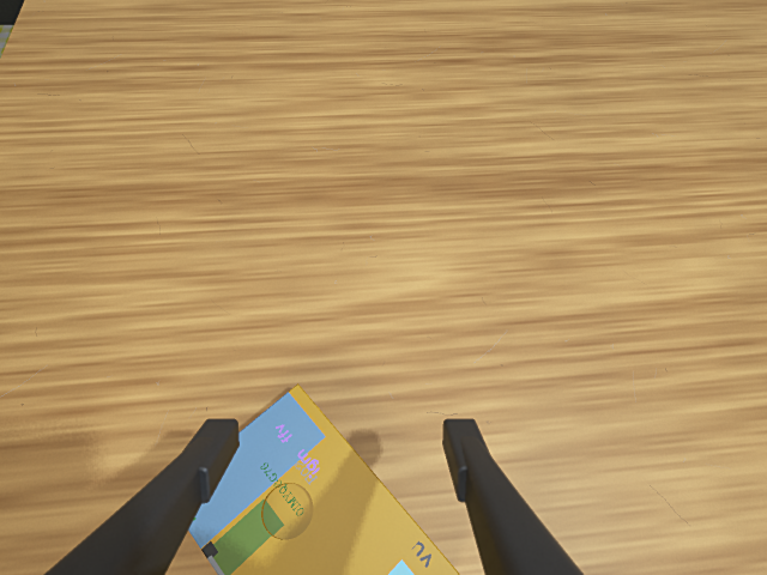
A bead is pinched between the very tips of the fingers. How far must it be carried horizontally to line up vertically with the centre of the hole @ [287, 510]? 30mm
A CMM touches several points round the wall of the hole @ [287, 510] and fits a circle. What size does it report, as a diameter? 20mm
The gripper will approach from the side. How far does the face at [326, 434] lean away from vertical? 90 deg
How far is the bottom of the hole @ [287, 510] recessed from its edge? 3mm
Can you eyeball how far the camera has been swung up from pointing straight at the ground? 27 deg
